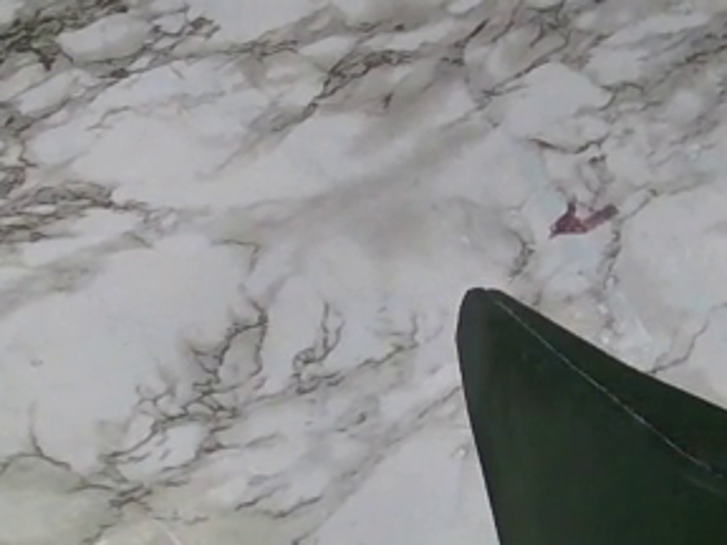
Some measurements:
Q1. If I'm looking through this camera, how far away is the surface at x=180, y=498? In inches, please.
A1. ~13.6 in

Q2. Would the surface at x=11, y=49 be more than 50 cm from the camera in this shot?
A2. no

